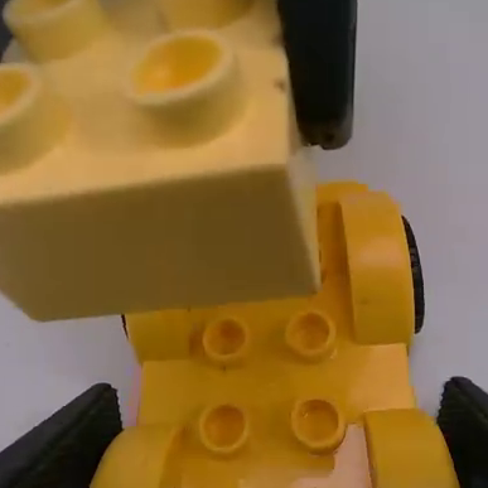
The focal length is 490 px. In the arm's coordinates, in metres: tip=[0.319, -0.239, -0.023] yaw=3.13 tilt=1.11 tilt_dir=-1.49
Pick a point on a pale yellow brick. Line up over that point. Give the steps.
Pale yellow brick: pixel (122, 225)
Where the gripper would land: (280, 407)
Gap right in the image ≈ -0.002 m
Gap up in the image ≈ -0.005 m (measured in the arm's xy plane; from this camera angle, the point appears above the landing spot)
Image right, in the arm's axes = (cos(yaw), sin(yaw)) = (cos(3.13), sin(3.13)) = (-1.000, 0.012)
Image up, in the arm's axes = (-sin(yaw), cos(yaw)) = (-0.012, -1.000)
Move = gap right × image right + gap up × image up = -0.002 × (-1.000, 0.012) + (-0.005) × (-0.012, -1.000) = (0.002, 0.005) m
New position = tip + move = (0.319, -0.239) + (0.002, 0.005) = (0.321, -0.234) m
Length of the move = √(0.002² + 0.005²) = 0.005 m
Lined up before the move (within 0.02 m)? 0.005 < 0.02, so yes
